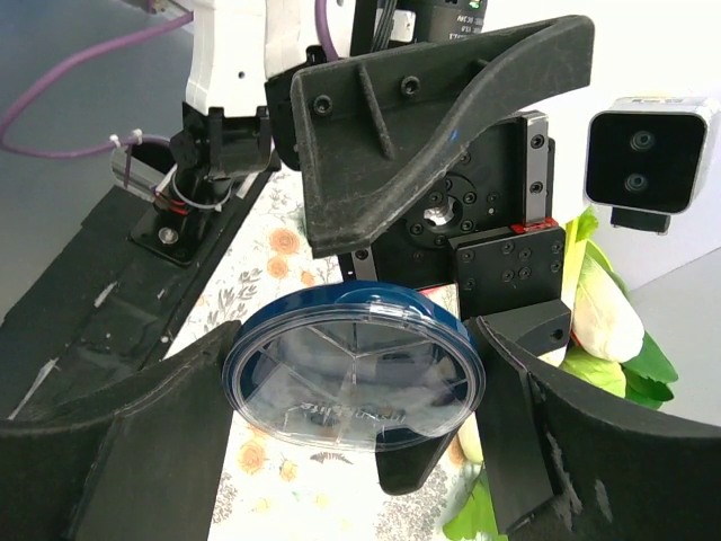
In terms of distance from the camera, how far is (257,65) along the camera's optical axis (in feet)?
1.299

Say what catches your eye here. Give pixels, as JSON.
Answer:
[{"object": "clear divided lid", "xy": [355, 383]}]

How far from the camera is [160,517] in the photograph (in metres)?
0.085

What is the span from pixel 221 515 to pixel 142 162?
38.9 cm

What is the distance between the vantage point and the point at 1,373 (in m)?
0.357

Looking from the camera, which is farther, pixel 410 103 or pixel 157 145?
pixel 157 145

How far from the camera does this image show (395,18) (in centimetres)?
21.0

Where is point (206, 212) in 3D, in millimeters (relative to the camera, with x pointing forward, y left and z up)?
(511, 178, 73)

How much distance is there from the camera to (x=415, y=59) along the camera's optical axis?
0.142 meters

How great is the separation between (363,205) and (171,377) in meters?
0.056

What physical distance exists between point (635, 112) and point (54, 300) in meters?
0.459

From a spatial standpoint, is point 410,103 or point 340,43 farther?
point 340,43

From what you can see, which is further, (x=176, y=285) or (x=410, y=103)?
(x=176, y=285)

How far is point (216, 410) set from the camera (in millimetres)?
117

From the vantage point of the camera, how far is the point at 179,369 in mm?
100

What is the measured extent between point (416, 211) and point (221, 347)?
0.103 m

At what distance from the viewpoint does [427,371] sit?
0.121 meters

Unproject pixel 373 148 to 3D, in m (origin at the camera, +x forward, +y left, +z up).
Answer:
(0.122, -0.003, 0.035)
